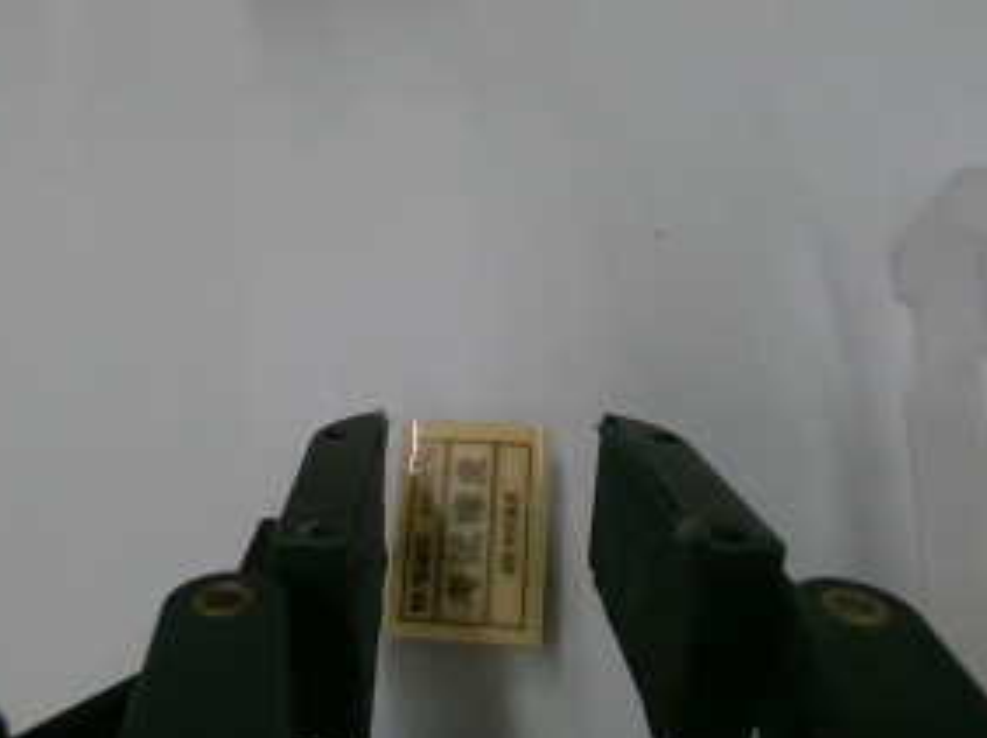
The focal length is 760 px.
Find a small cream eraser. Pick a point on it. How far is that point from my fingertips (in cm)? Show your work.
Where the fingertips would meet: pixel (475, 463), depth ≈ 11.2 cm
Small cream eraser: pixel (463, 599), depth ≈ 10.8 cm
Ahead = object depth - fingertip depth = 10.8 - 11.2 = -0.4 cm
Right of the fingertips ≈ -0.2 cm
Down from the fingertips ≈ 1.9 cm
Distance = √(ahead² + right² + down²) = √((-0.4)² + (-0.2)² + 1.9²) = 2.0 cm
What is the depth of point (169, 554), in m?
0.128
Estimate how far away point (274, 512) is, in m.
0.129
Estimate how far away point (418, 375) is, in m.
0.135
